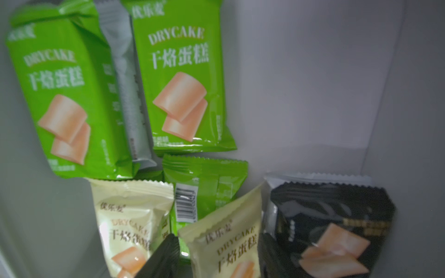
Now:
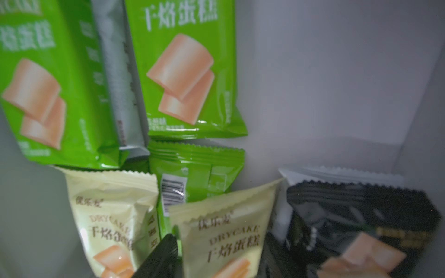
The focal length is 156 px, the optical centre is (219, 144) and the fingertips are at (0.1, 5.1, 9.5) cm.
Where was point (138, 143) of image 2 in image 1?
[146, 156]
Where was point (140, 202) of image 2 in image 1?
[158, 208]
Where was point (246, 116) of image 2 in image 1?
[235, 133]
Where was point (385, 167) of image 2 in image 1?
[354, 168]
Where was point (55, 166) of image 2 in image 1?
[82, 177]
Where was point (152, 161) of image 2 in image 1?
[167, 172]
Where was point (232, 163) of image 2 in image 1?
[237, 173]
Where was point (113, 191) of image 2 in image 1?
[134, 197]
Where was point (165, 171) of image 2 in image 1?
[178, 180]
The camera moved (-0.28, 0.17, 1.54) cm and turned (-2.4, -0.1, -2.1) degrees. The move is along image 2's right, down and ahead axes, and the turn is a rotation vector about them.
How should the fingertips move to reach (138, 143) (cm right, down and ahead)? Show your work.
In image 1: (146, 156)
Lens distortion: small
Without the rotation = (146, 156) rotated by (2.4, 0.1, 2.1) degrees = (146, 147)
Parallax in x = 146 - 138 = 8 px, too small to triangulate
Depth ≈ 8.1 cm
Right of the camera = (x - centre x) · depth / focal length = (138 - 219) · 8.1 / 156 = -4.2 cm
Down from the camera = (y - centre y) · depth / focal length = (143 - 144) · 8.1 / 156 = -0.1 cm
From the fingertips = (right, down, depth) - fingertips = (-4.2, -0.1, 8.1) - (0.1, 5.1, 9.5) = (-4.3, -5.2, -1.4) cm
Is that point where the fingertips would close? no
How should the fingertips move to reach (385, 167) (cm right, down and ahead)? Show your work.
In image 1: (354, 168)
Lens distortion: small
Without the rotation = (354, 168) rotated by (2.4, 0.1, 2.1) degrees = (353, 166)
Parallax in x = 353 - 385 = -32 px
Pixels from centre = 353 - 219 = 134 px
Depth = (focal length · move right - pixels from centre · move ahead) / parallax = (156 · (-0.28) - 134 · 1.54) / (-32) = (-43.68 - 206.36) / (-32) = -250.04 / (-32) = 7.8 cm
Right of the camera = (x - centre x) · depth / focal length = (385 - 219) · 7.8 / 156 = 8.3 cm
Down from the camera = (y - centre y) · depth / focal length = (167 - 144) · 7.8 / 156 = 1.2 cm
From the fingertips = (right, down, depth) - fingertips = (8.3, 1.2, 7.8) - (0.1, 5.1, 9.5) = (8.2, -3.9, -1.7) cm
Is that point where the fingertips would close? no
